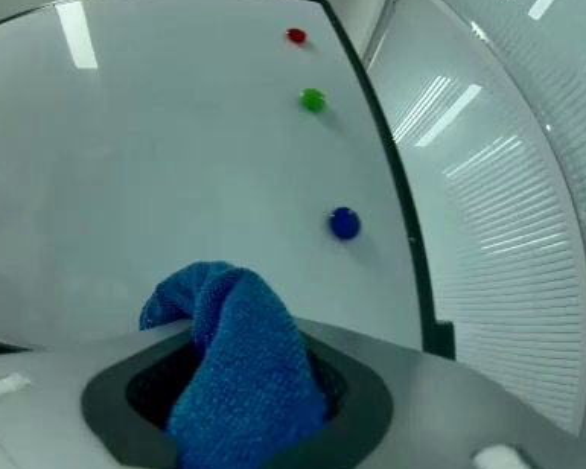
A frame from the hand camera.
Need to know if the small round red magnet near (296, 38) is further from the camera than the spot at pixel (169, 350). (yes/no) yes
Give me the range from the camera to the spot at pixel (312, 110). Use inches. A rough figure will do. 10 inches
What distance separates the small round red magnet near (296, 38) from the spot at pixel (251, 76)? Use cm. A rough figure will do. 13 centimetres
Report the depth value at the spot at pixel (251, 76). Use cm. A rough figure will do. 25 centimetres
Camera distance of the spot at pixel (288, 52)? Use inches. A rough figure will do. 11 inches
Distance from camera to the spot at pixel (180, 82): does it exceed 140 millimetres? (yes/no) yes
